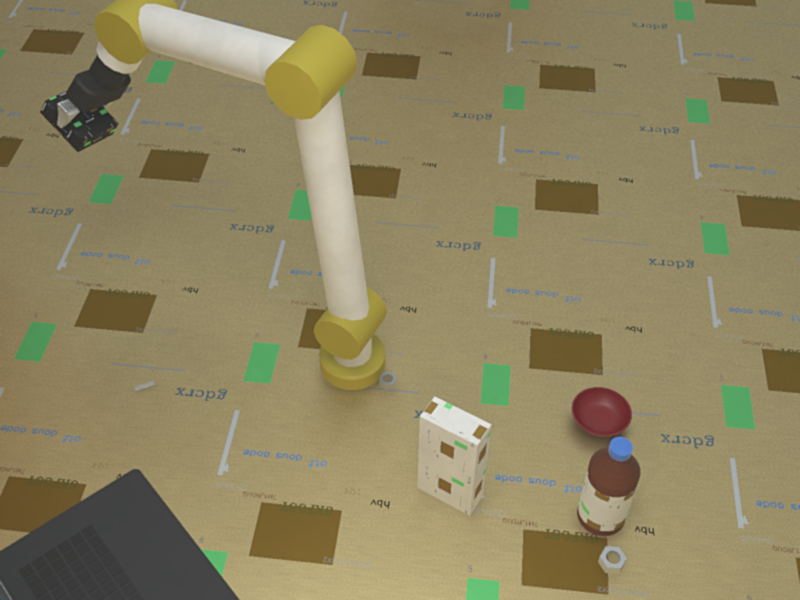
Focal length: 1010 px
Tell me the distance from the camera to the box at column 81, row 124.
153cm
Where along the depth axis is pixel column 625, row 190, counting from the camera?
194cm
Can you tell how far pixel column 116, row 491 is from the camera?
148cm
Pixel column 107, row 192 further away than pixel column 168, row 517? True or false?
true
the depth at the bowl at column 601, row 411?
159cm
